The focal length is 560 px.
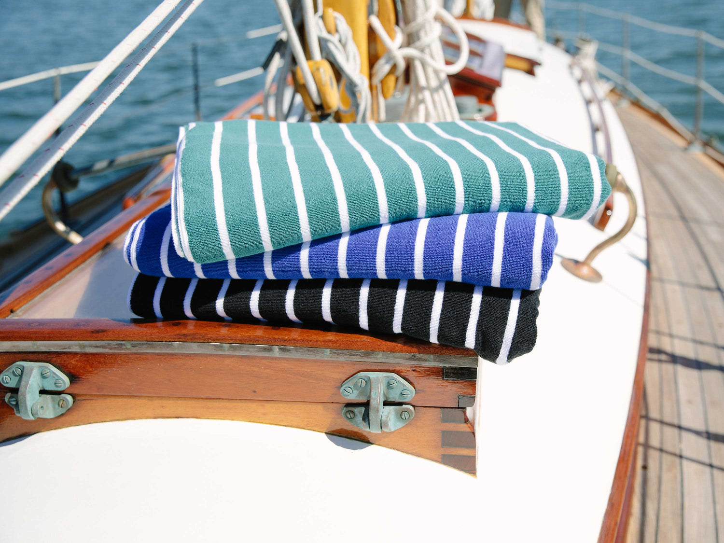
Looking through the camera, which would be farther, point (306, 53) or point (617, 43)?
point (617, 43)

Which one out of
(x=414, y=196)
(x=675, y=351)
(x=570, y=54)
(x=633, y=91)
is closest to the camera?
(x=414, y=196)

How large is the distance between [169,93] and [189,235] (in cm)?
519

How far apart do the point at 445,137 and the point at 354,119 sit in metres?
0.53

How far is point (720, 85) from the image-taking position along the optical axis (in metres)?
5.59

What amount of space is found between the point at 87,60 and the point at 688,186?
6061 millimetres

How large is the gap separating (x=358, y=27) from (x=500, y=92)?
32.1 inches

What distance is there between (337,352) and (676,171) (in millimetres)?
2507

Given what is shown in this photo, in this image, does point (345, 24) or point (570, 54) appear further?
point (570, 54)

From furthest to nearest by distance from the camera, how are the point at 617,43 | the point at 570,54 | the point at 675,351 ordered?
the point at 617,43, the point at 570,54, the point at 675,351

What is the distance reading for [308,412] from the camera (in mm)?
731

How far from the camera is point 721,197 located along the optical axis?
2.32 metres

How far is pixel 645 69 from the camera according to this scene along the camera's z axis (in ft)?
21.3

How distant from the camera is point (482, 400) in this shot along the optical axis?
81 cm

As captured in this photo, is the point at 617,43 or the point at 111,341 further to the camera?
the point at 617,43

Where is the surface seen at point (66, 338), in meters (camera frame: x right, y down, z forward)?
(-0.36, 0.08, 0.69)

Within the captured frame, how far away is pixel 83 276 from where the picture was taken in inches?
39.0

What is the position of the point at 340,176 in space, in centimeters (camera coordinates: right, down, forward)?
(-2, -10, 61)

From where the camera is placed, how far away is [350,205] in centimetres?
60

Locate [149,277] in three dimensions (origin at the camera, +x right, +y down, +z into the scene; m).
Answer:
(-0.27, 0.01, 0.72)

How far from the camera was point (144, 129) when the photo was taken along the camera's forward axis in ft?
16.5

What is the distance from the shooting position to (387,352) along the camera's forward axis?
666 mm

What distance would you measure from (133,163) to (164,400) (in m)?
1.22
